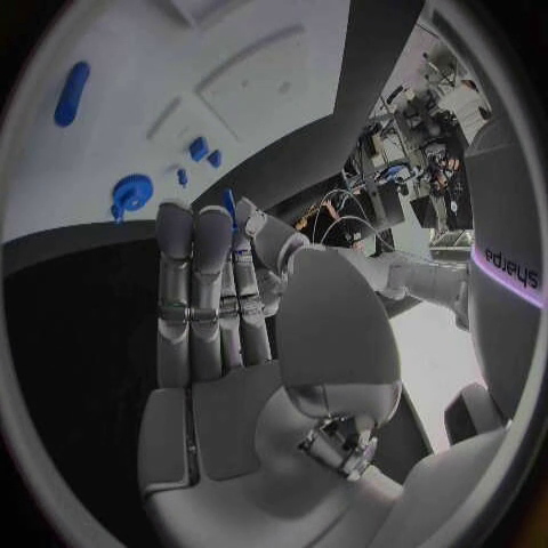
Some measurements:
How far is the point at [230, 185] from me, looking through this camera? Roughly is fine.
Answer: That's 32 centimeters.
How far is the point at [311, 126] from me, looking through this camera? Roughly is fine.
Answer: That's 23 centimeters.
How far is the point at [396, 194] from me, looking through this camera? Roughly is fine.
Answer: That's 90 centimeters.
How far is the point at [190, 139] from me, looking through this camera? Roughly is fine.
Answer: That's 15 centimeters.
